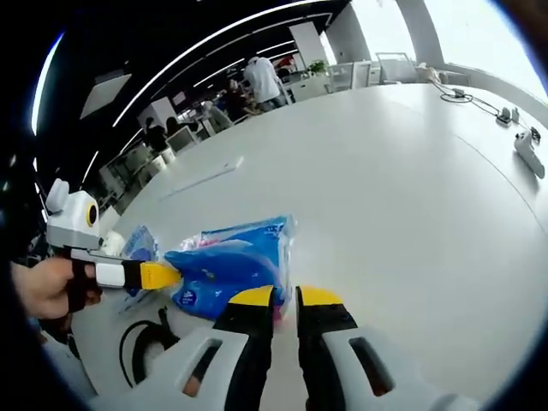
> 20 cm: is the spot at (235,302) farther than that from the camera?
no
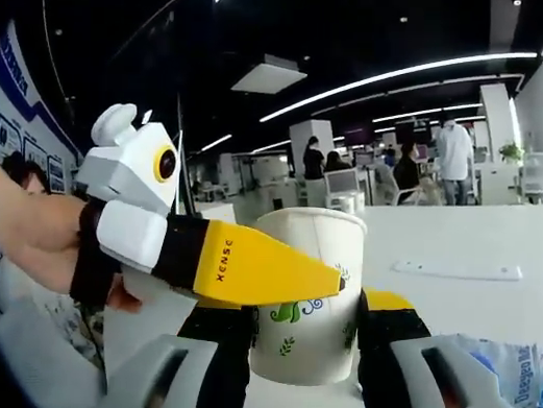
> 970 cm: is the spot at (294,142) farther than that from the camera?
no
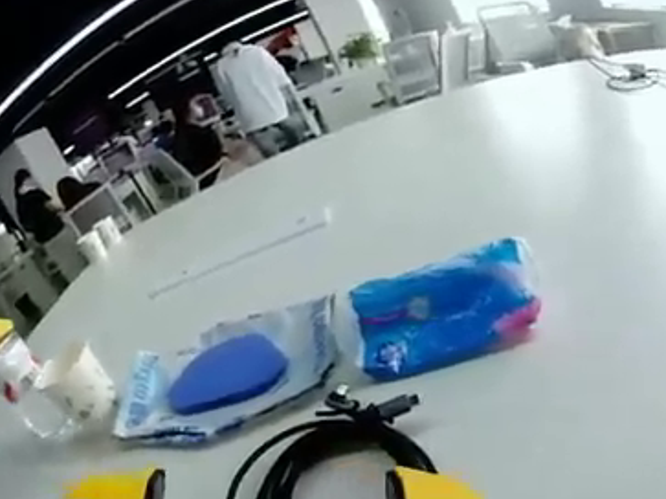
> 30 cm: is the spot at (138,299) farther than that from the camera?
yes
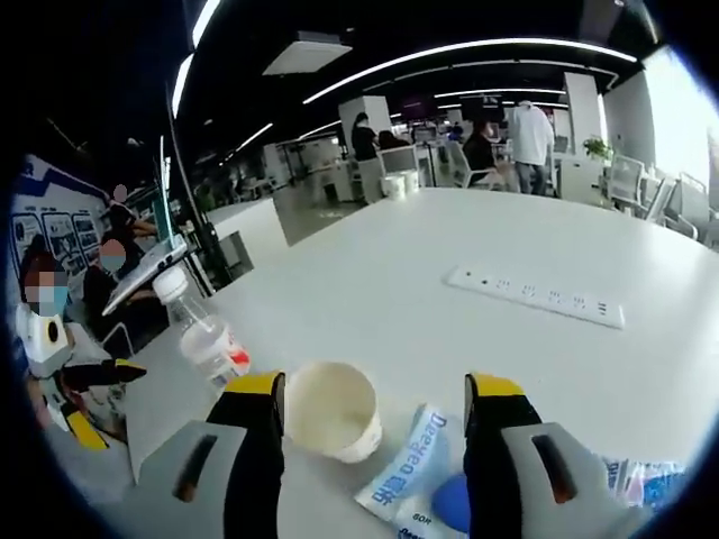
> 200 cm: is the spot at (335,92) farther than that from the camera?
yes
